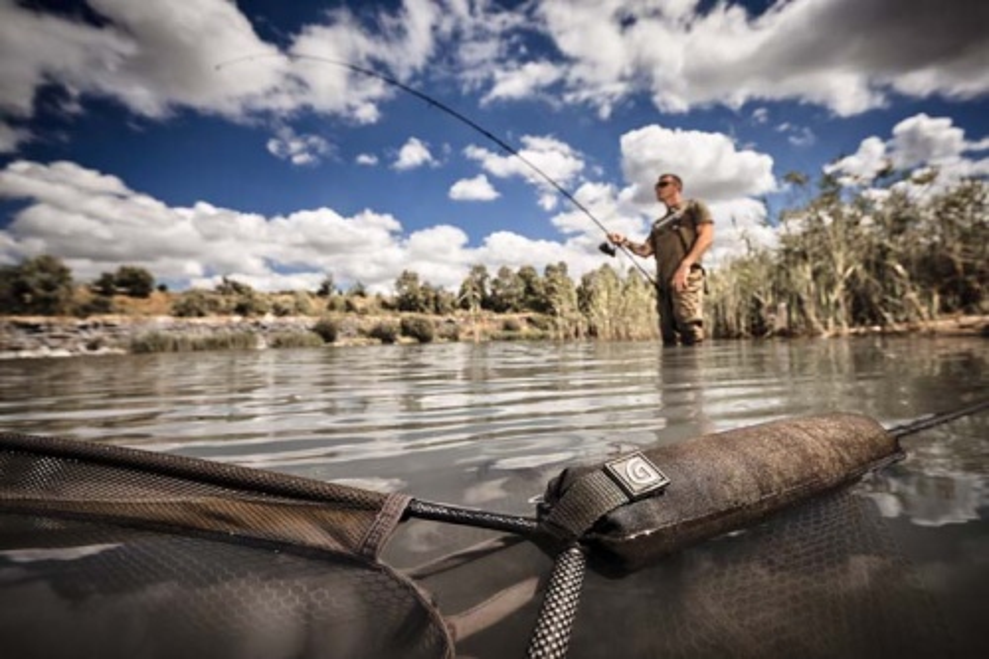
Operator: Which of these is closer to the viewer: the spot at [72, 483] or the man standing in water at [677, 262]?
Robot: the spot at [72, 483]
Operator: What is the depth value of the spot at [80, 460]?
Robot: around 1.24 metres
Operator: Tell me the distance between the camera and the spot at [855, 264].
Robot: around 6.36 metres
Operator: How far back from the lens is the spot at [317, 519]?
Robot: around 1.20 metres
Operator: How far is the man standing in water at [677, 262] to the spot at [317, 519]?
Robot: around 3.68 metres
